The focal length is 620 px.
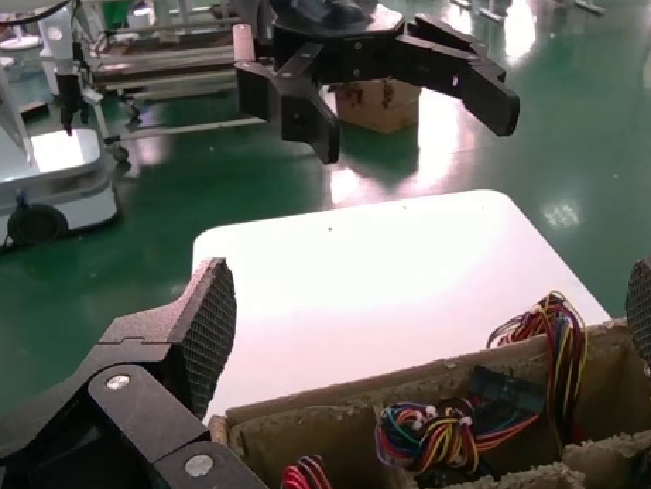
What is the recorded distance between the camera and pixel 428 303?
849mm

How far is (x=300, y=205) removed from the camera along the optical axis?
8.225 ft

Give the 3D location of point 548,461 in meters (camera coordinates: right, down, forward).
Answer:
(0.157, 0.153, 0.420)

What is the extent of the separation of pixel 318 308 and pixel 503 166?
1.966 metres

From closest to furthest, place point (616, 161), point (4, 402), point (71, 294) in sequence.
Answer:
point (4, 402) < point (71, 294) < point (616, 161)

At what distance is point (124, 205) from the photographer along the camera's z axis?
8.688 feet

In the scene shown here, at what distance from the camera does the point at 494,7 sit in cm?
476.1

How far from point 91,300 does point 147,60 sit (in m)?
1.338

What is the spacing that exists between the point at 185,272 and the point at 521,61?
100.85 inches

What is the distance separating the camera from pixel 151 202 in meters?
2.642

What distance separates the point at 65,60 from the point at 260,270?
1.946 m

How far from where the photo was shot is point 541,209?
2.293m

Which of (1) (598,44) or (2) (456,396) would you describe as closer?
(2) (456,396)

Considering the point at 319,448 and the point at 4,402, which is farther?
the point at 4,402

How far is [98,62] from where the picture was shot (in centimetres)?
292.8

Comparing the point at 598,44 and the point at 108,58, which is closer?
the point at 108,58

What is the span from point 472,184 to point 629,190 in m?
0.625

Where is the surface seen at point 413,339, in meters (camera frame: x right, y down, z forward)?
(0.114, 0.123, 0.790)

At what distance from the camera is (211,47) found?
3141mm

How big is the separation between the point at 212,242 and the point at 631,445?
2.584 ft

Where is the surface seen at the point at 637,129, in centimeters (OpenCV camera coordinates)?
(148.6, -54.9, 278.8)

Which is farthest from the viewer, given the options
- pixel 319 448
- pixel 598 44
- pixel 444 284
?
pixel 598 44

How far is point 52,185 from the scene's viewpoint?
92.35 inches
